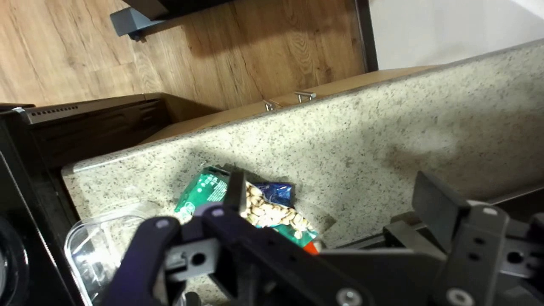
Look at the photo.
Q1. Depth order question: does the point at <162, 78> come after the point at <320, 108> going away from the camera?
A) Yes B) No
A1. A

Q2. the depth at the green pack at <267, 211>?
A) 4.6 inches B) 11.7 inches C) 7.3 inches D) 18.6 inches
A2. D

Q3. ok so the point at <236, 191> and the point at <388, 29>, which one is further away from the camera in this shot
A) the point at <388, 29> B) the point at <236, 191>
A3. A

